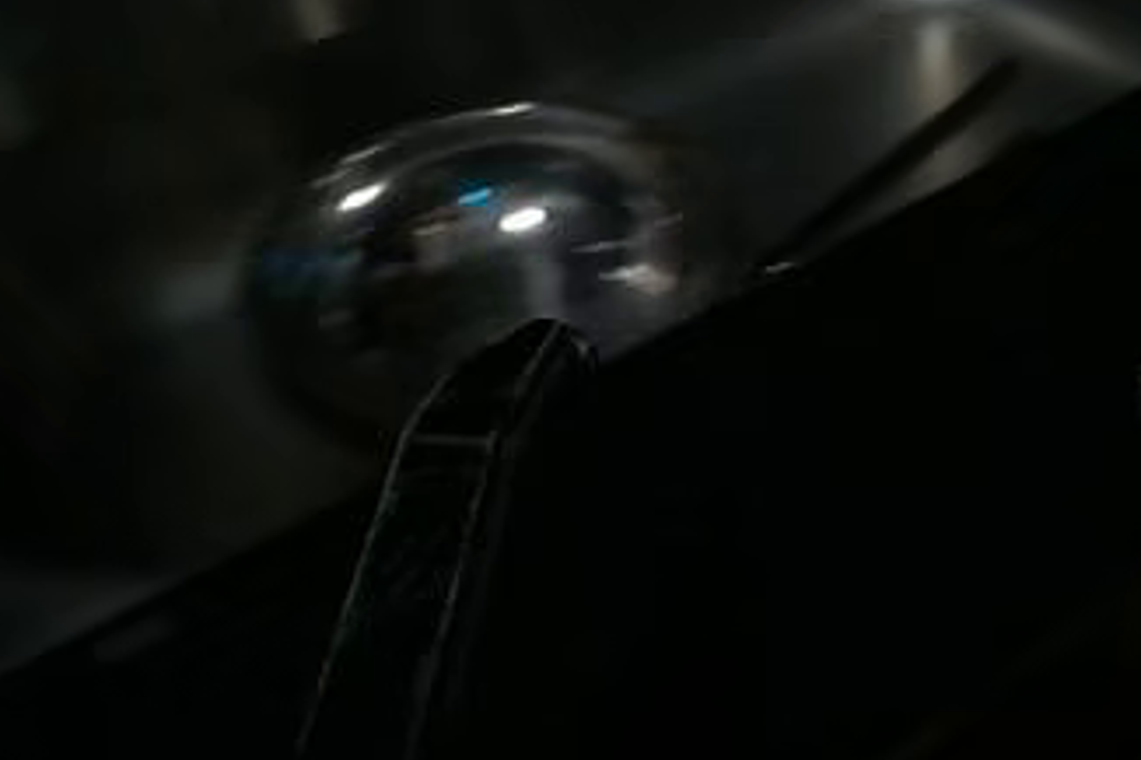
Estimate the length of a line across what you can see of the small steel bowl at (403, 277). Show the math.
Real size ≈ 15.7 cm
Edge pixels: (257, 331), (674, 177)
Size in pixels = √((674 − 257)² + (331 − 177)²) = 445 px
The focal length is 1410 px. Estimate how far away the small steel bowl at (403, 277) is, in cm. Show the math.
Distance from the camera = focal length × real size / size in pixels = 1410 × 15.7 / 445 = 49.7 cm
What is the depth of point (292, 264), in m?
0.494
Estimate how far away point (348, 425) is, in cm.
45.1
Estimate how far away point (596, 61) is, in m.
0.626
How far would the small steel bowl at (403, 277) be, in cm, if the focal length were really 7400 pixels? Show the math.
Distance from the camera = focal length × real size / size in pixels = 7400 × 15.7 / 445 = 261.1 cm
